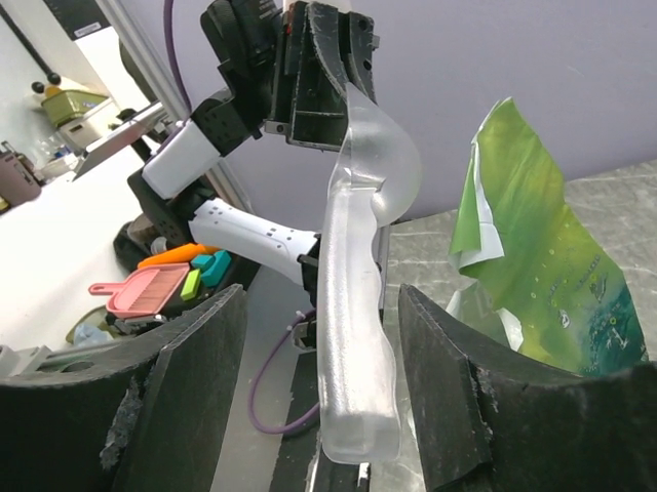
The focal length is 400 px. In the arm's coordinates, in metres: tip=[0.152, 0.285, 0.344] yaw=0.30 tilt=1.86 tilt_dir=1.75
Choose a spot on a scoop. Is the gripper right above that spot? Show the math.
Scoop: at (357, 308)
Spot straight below the gripper: (321, 293)
Offset right in the image ≈ 0.013 m
Offset up in the image ≈ -0.016 m
Image right, in the arm's axes = (cos(yaw), sin(yaw)) = (cos(0.30), sin(0.30)) = (0.955, 0.296)
Image up, in the arm's axes = (-sin(yaw), cos(yaw)) = (-0.296, 0.955)
Move = offset right × image right + offset up × image up = 0.013 × (0.955, 0.296) + (-0.016) × (-0.296, 0.955) = (0.017, -0.011) m
Target = tip + move = (0.152, 0.285) + (0.017, -0.011) = (0.169, 0.274) m
Distance to move = √(0.017² + (-0.011)²) = 0.02025 m
Lined up (within 0.02 m)? 0.02025 ≥ 0.02, so no
